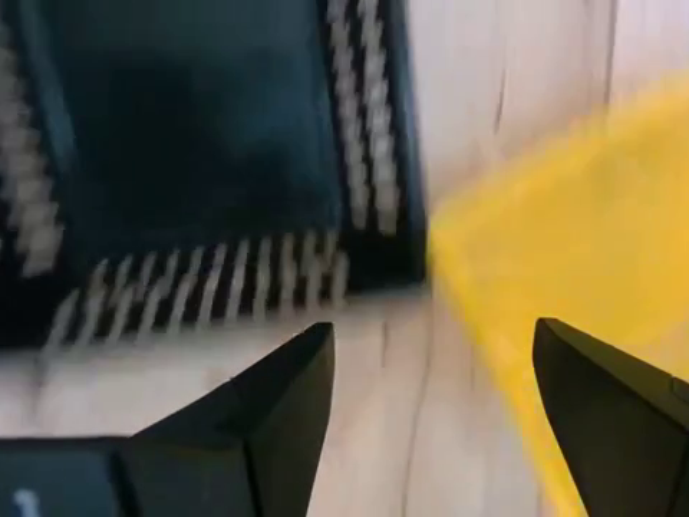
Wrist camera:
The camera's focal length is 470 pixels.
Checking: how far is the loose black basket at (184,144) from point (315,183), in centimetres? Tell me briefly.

About 4.3 centimeters.

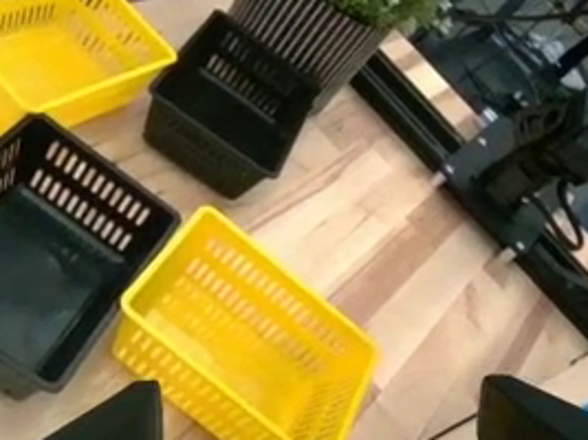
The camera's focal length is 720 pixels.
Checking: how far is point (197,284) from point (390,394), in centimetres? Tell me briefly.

About 17.5 centimeters.

